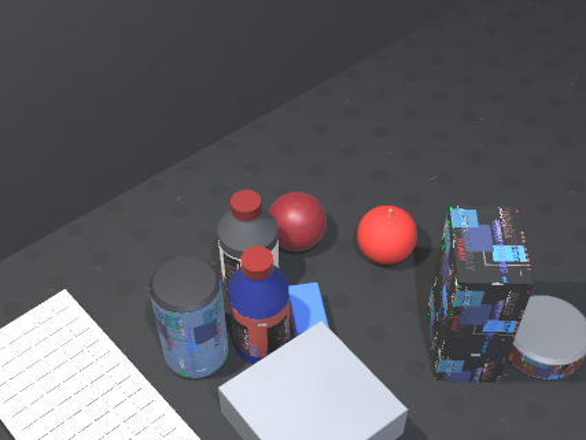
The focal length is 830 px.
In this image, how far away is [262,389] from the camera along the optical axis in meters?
0.763

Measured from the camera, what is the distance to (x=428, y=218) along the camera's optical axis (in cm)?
97.2

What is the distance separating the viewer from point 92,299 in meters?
0.894

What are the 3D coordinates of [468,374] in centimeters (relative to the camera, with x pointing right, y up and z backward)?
(17.4, -15.3, -81.4)

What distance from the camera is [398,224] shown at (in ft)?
2.910

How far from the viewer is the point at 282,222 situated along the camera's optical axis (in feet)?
2.937

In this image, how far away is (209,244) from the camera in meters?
0.946

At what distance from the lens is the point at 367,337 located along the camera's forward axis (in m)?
0.860

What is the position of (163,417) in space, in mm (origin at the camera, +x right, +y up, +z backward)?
(-123, -188, -779)

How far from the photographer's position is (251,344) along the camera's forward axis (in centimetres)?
81.1

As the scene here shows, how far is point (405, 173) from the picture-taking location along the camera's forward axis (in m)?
1.022

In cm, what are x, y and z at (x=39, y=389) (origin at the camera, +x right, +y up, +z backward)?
(-24.8, -16.6, -79.9)
